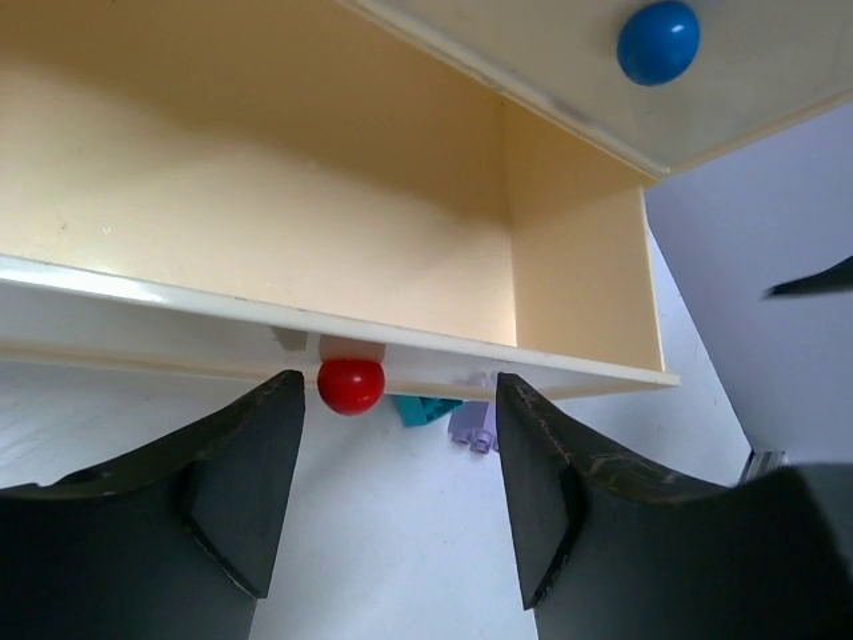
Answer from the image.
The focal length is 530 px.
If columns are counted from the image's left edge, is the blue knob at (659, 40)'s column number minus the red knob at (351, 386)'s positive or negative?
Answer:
Positive.
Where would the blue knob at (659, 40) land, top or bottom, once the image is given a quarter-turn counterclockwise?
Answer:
Top.
